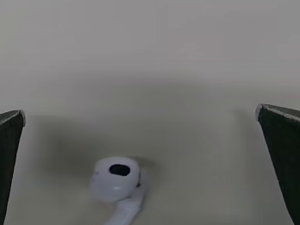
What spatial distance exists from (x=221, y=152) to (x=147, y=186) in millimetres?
27

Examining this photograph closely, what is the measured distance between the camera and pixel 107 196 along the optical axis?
10.5 centimetres

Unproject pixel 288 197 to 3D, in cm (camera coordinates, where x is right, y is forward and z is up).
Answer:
(3.5, 9.3, -2.2)

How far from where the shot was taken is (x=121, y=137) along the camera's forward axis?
115mm

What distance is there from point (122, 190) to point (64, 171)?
20 millimetres

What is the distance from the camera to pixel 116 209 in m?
0.109

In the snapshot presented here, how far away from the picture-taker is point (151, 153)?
11.5cm

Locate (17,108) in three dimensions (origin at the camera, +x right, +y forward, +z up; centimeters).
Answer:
(-4.5, 11.2, 0.1)

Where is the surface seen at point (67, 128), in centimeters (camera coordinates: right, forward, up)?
(-2.8, 11.2, -0.5)

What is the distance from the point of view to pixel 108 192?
105 millimetres

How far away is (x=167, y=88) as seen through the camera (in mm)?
122

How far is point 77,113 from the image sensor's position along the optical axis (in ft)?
0.376

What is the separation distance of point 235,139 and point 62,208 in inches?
2.43

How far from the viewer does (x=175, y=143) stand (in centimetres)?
11.7

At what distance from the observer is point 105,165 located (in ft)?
0.357
